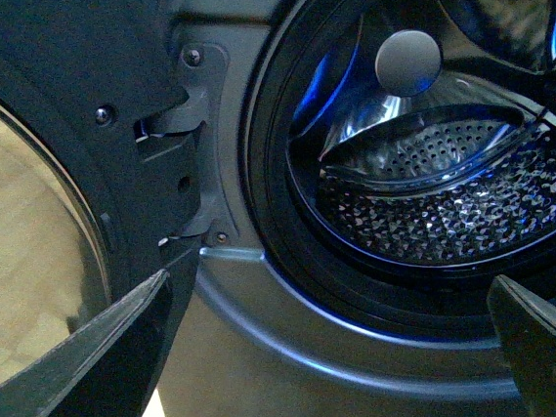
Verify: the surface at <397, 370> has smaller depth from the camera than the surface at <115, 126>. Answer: No.
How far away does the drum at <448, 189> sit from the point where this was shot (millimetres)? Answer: 723 millimetres.
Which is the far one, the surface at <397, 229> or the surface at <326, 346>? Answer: The surface at <397, 229>.
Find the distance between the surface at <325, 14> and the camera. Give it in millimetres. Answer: 225 millimetres.
